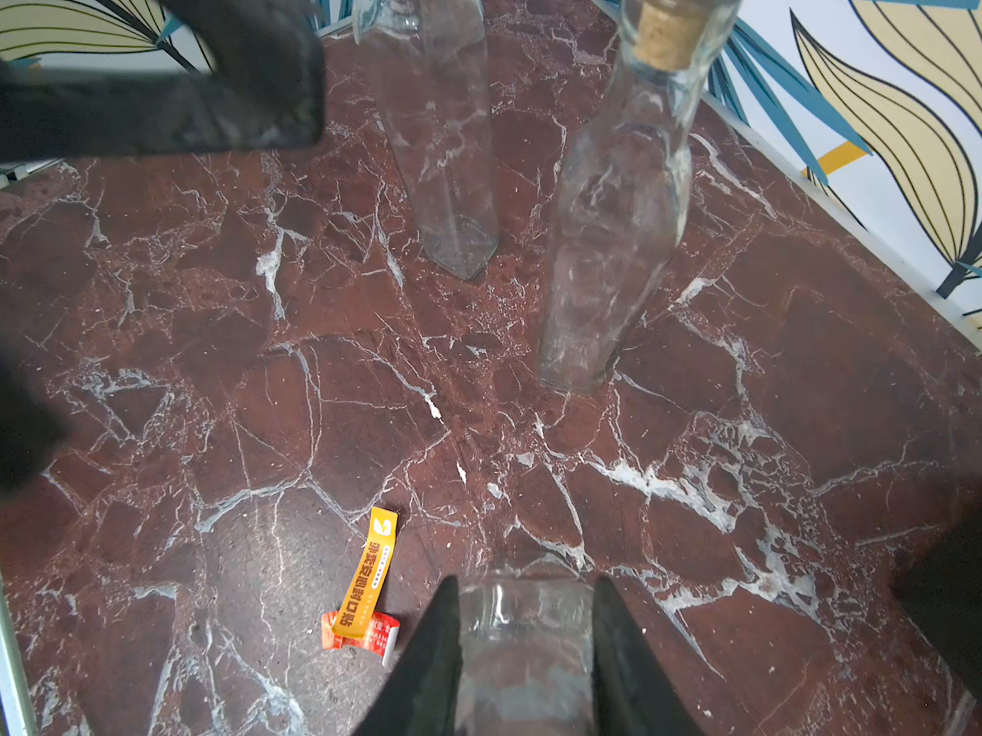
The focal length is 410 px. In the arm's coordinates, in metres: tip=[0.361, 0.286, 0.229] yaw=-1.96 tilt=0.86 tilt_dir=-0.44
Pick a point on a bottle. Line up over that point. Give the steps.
Bottle: at (622, 192)
Going straight down, the gripper lands at: (508, 564)
Error right in the image ≈ 0.035 m
Error up in the image ≈ 0.121 m
Image right, in the arm's axes = (cos(yaw), sin(yaw)) = (cos(-1.96), sin(-1.96)) = (-0.379, -0.925)
Image up, in the arm's axes = (-sin(yaw), cos(yaw)) = (0.925, -0.379)
Move = error right × image right + error up × image up = 0.035 × (-0.379, -0.925) + 0.121 × (0.925, -0.379) = (0.099, -0.078) m
Target = tip + move = (0.361, 0.286) + (0.099, -0.078) = (0.460, 0.208) m
Distance to move = √(0.099² + (-0.078)²) = 0.126 m
Lined up before moving (within 0.02 m)? 0.126 ≥ 0.02, so no
